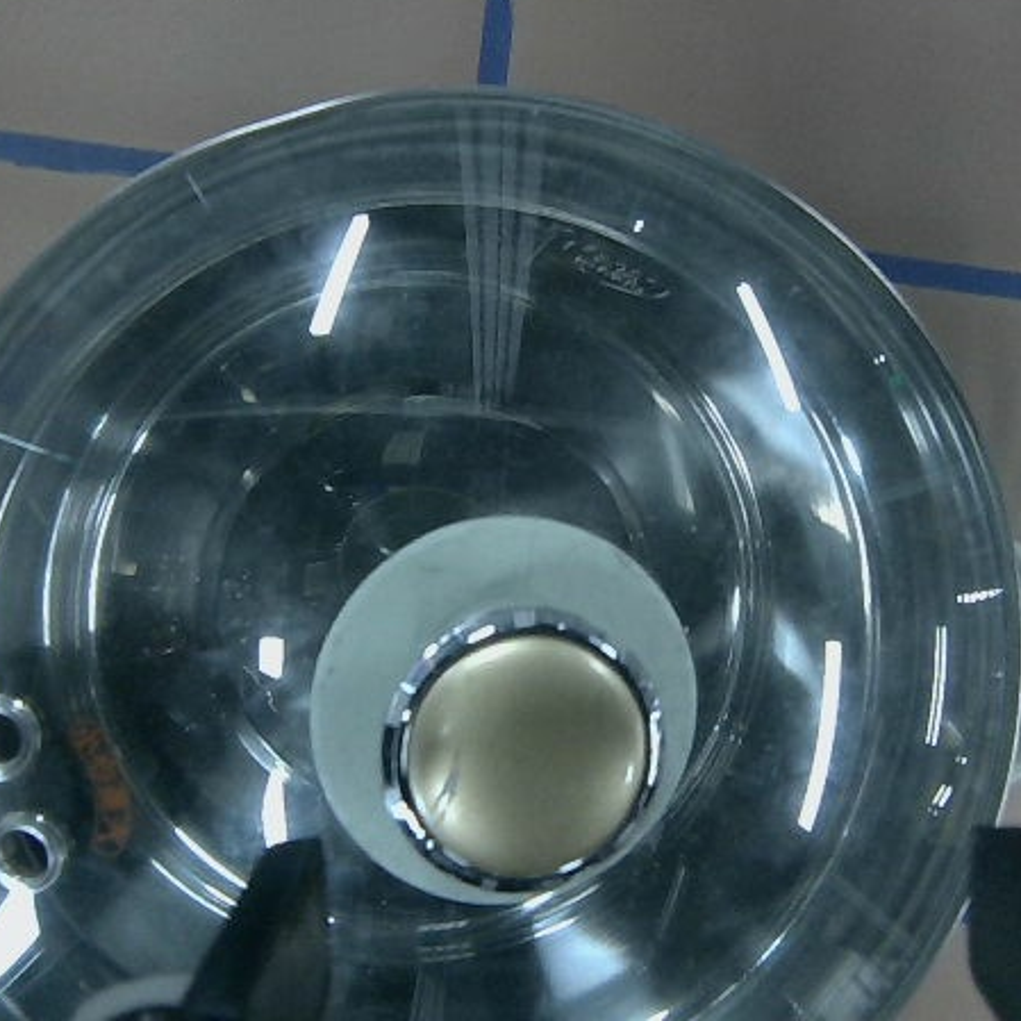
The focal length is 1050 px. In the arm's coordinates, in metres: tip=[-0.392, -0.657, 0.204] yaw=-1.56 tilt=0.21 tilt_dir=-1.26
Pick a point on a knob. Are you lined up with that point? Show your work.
Knob: pixel (524, 753)
Where the gripper would land: (631, 844)
Gap right in the image ≈ -0.017 m
Gap up in the image ≈ 0.015 m
Image right, in the arm's axes = (cos(yaw), sin(yaw)) = (cos(-1.56), sin(-1.56)) = (0.011, -1.000)
Image up, in the arm's axes = (-sin(yaw), cos(yaw)) = (1.000, 0.011)
Move = gap right × image right + gap up × image up = -0.017 × (0.011, -1.000) + 0.015 × (1.000, 0.011) = (0.015, 0.017) m
Target = tip + move = (-0.392, -0.657) + (0.015, 0.017) = (-0.377, -0.640) m
Length of the move = √(0.015² + 0.017²) = 0.023 m
Lined up (within 0.02 m)? 0.023 ≥ 0.02, so no
